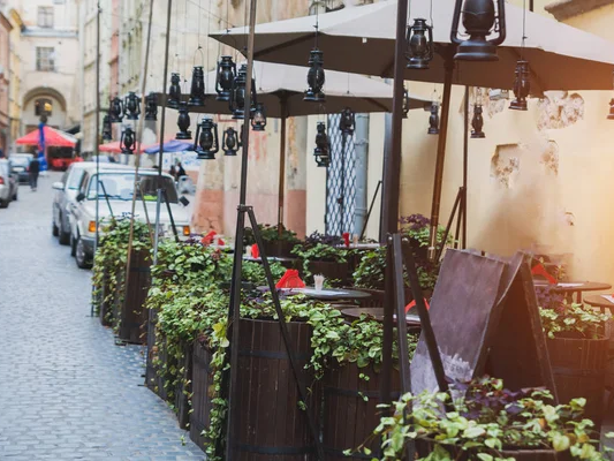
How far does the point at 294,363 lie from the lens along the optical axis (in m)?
6.15

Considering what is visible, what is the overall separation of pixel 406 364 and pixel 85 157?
238 ft

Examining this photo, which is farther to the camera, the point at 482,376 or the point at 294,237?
the point at 294,237

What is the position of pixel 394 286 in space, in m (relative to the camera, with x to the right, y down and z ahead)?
(0.32, 0.21, 4.58)

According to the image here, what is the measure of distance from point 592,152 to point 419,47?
4261 mm

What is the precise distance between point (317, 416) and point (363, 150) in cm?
1261

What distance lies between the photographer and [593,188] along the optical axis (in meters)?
10.9

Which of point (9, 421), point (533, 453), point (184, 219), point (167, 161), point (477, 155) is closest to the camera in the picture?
point (533, 453)

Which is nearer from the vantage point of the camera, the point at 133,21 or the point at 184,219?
the point at 184,219

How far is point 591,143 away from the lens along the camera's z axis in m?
10.9

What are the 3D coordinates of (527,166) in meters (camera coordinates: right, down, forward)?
(2.23, -0.65, 12.49)

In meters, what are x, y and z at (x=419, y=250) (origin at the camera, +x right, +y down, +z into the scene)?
(1.10, 0.20, 12.02)

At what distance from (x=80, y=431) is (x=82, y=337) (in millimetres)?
4392

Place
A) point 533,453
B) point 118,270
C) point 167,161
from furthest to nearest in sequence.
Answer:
point 167,161 → point 118,270 → point 533,453

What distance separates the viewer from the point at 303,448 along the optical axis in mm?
6258

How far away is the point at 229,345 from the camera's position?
6.43 metres

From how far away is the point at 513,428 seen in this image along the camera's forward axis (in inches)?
149

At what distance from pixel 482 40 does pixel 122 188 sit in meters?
14.8

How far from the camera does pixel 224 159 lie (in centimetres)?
2761

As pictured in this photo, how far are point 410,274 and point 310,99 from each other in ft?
15.0

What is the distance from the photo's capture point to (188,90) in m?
13.3

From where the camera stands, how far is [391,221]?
4554mm

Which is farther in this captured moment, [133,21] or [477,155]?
[133,21]
